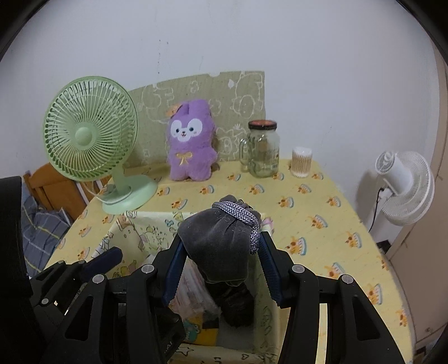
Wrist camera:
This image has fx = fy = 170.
(1) Suppose a gap were cut just big enough for the grey cloth seen at column 215, row 239 to drop through. Could the purple plush be dropped through it?
A) no
B) yes
Solution: A
(2) Lit by the same flash from equal distance, which of the grey cloth seen at column 215, row 239 or the purple plush would block more of the light?
A) the purple plush
B) the grey cloth
Solution: A
(3) If you stood beside the camera facing the same way as the lens, which side is the cartoon-print fabric box seen at column 140, row 234 on, right or left?
A) left
B) right
Solution: A
